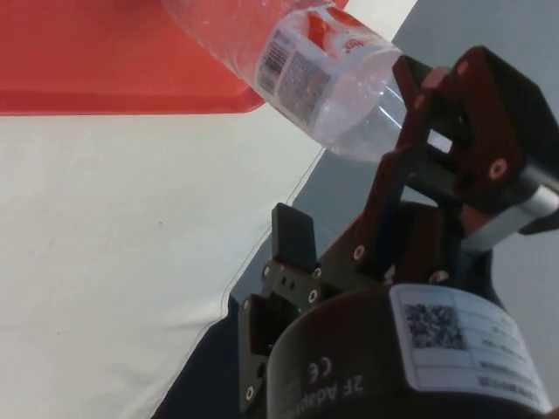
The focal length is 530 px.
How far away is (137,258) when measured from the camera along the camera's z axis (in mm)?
586

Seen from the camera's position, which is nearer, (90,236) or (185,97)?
(185,97)

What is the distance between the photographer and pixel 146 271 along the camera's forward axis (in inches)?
24.43

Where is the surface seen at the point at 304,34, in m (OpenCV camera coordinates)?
(0.012, -0.098, 0.282)

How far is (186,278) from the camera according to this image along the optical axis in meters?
0.718

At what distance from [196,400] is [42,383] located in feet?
1.781

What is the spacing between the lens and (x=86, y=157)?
0.415 meters

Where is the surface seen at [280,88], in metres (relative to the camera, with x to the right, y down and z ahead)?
(0.000, -0.072, 0.293)

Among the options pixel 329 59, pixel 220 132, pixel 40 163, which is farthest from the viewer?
pixel 220 132

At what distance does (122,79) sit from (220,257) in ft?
1.331

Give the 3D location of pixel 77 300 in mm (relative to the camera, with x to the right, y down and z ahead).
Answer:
(-211, 85, 555)

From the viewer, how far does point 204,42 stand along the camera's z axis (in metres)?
0.329

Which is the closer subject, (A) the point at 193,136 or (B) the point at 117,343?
(A) the point at 193,136

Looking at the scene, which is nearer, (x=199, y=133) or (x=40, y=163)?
(x=40, y=163)

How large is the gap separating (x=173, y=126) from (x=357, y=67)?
0.236 meters

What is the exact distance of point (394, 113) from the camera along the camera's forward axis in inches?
11.10

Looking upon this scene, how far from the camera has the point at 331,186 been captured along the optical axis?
1239 mm

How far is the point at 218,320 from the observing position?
0.953 metres

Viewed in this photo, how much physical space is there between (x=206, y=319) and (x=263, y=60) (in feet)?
2.193

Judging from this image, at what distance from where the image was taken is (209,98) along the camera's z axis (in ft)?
1.546

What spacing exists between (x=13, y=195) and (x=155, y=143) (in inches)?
4.89

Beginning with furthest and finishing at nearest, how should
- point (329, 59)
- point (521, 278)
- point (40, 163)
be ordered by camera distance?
1. point (521, 278)
2. point (40, 163)
3. point (329, 59)
